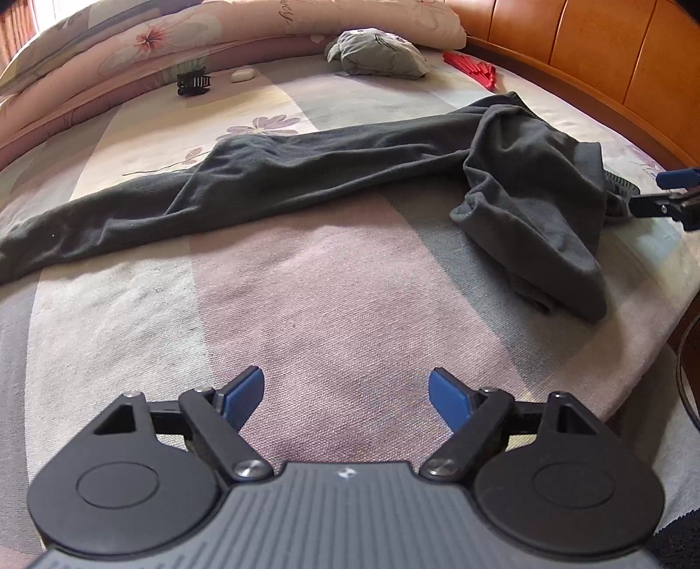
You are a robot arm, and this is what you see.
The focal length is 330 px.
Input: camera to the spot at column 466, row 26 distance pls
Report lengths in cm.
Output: 80.2 cm
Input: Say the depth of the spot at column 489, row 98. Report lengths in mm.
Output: 412 mm
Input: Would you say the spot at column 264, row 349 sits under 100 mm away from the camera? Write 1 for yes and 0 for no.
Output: 0
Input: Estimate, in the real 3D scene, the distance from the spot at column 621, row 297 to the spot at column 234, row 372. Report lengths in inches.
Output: 12.6 in
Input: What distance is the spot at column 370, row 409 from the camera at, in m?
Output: 0.169 m
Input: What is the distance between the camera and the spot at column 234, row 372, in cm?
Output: 18.0 cm
